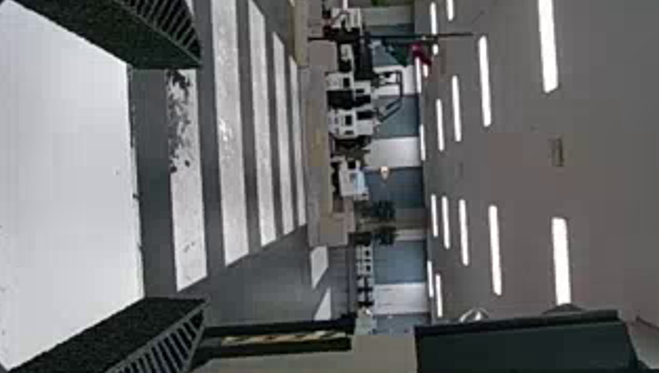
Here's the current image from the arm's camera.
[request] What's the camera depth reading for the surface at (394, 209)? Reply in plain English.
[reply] Depth: 45.6ft.
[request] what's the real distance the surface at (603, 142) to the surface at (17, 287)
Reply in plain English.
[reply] Best guess: 11.5ft.
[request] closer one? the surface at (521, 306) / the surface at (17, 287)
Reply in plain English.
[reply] That's the surface at (17, 287).
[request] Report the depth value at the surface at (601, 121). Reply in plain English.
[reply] Estimated at 10.2ft.
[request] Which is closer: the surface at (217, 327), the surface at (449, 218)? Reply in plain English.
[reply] The surface at (217, 327) sits closer.
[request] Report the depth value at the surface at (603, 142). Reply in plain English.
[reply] Approximately 10.1ft.
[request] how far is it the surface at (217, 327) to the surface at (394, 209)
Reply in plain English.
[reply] 37.7ft or so.
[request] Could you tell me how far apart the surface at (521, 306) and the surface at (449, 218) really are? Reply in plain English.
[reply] 16.7ft or so.
